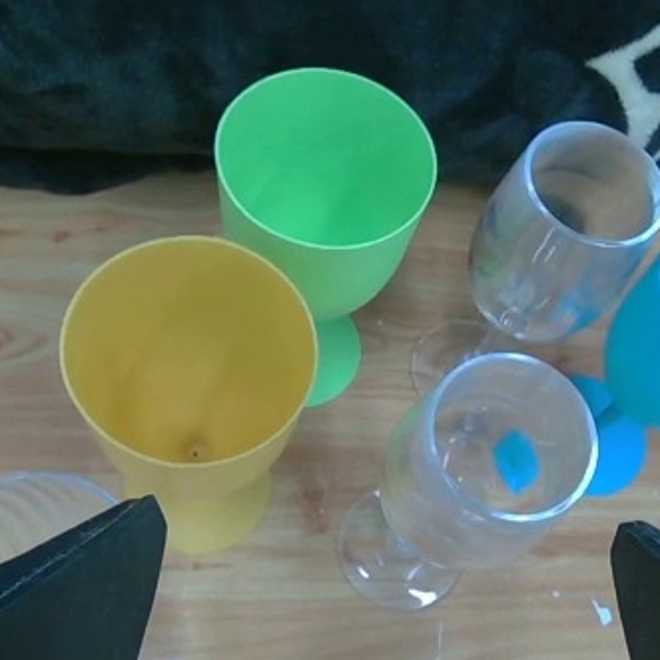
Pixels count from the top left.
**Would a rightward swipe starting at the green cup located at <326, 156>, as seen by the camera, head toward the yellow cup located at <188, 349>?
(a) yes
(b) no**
(b) no

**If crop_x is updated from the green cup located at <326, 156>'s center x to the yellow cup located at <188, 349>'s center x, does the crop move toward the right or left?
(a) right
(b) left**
(b) left

